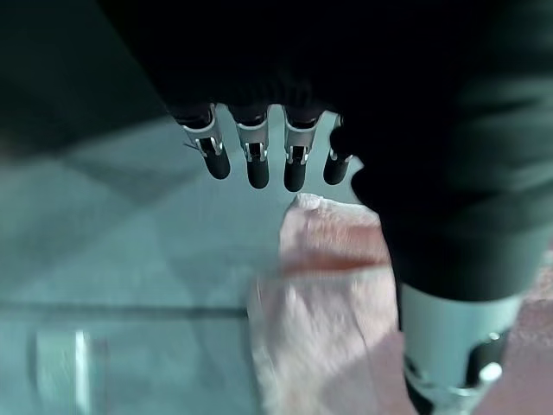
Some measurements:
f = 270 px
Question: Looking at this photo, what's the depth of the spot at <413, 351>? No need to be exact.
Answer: around 9 cm

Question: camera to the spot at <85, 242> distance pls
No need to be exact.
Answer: around 39 cm

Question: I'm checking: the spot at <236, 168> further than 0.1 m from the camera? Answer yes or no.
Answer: yes

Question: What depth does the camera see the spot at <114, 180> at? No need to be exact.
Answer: around 38 cm

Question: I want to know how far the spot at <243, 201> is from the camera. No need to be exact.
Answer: around 31 cm

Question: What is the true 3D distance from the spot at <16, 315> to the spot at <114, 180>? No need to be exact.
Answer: around 27 cm

